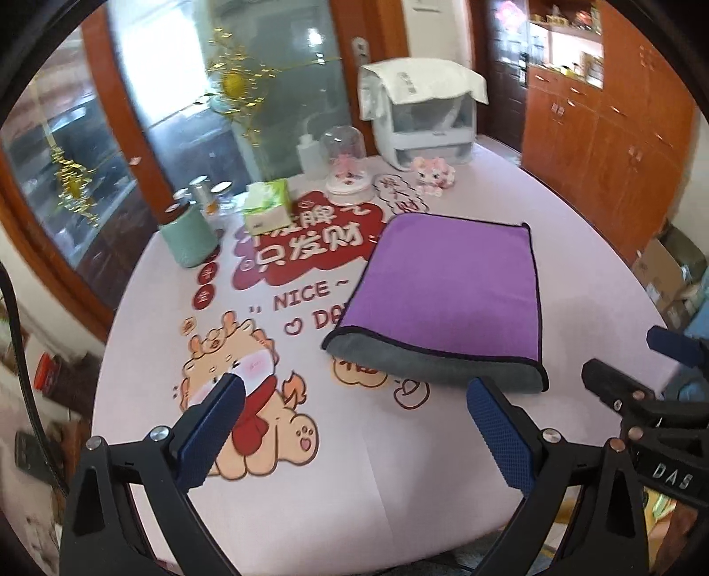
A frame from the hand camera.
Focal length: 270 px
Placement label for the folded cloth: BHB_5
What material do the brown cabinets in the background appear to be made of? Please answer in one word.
Wood
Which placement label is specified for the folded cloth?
The placement label specified for the folded cloth is BHB_5.
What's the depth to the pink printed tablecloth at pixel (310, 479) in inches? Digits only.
10.3
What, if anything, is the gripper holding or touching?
Nothing visible
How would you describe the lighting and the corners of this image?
The scene is evenly lit with bright reflections on the glass, and the corners of the image are darkened.
